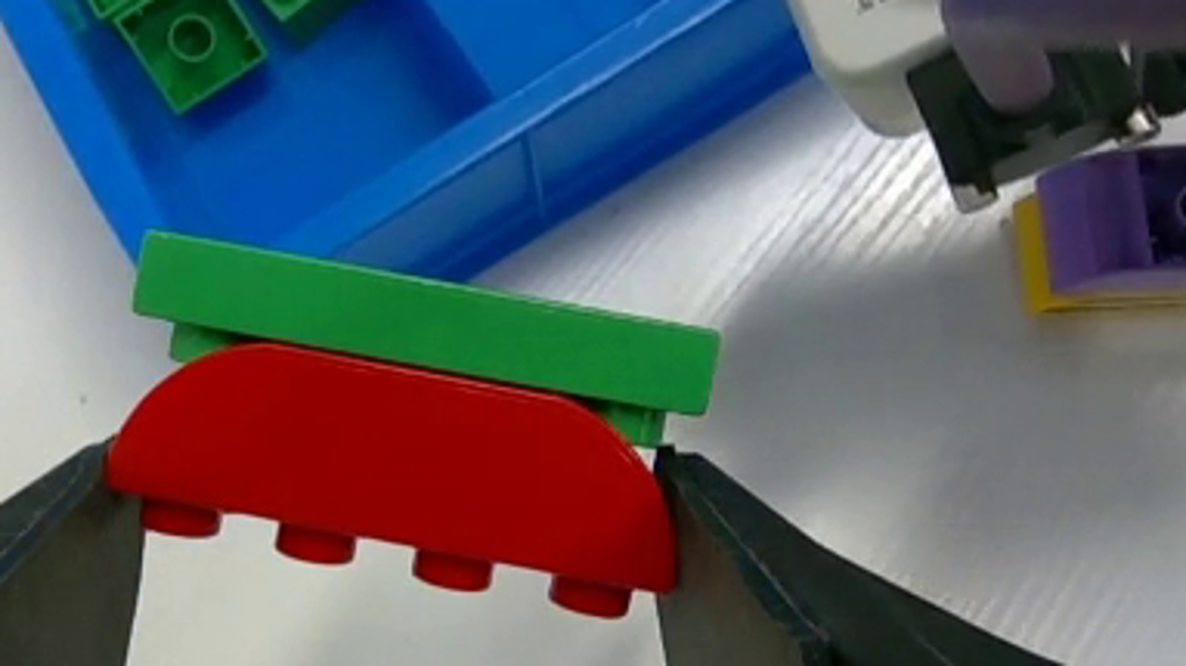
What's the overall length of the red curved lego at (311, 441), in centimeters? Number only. 5.9
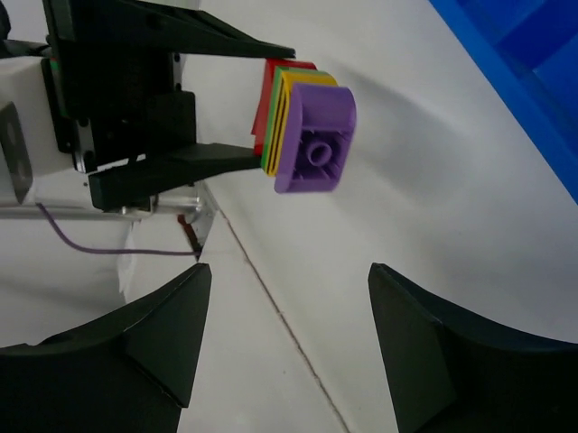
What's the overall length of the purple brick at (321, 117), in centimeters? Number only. 5.7
